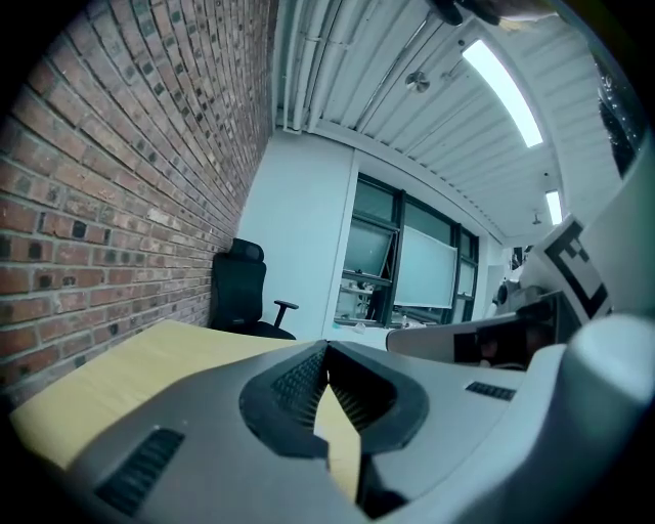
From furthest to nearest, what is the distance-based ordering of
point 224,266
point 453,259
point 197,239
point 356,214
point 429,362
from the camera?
point 453,259, point 356,214, point 224,266, point 197,239, point 429,362

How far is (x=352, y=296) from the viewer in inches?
84.82

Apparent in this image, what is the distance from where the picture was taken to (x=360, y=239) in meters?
2.174

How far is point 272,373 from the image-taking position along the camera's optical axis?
61mm

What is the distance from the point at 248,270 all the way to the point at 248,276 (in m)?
0.053

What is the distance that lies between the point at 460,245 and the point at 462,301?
1.268 metres

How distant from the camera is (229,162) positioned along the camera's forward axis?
0.870 m

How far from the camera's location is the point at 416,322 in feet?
7.818

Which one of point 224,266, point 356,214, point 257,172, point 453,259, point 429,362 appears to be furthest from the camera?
point 453,259

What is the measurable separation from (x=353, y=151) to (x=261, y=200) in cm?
136.3

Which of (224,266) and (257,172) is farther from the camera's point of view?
(257,172)

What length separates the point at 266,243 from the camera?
150.3 centimetres

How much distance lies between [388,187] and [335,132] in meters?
1.211

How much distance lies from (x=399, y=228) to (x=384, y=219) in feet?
0.962

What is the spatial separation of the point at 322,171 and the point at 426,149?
1544mm

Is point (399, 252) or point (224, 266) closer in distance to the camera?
point (224, 266)

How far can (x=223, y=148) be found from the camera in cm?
72.9

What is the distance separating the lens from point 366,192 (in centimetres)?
226.0

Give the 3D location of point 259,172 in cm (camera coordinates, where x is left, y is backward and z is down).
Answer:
(75.6, -149.7, -100.9)

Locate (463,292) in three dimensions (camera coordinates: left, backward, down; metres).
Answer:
(-3.067, -2.809, 0.663)

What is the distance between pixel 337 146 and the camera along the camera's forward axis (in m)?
1.738

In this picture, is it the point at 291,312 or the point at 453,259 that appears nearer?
the point at 291,312

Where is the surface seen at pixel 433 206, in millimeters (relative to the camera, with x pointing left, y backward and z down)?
(-2047, -2551, -1099)
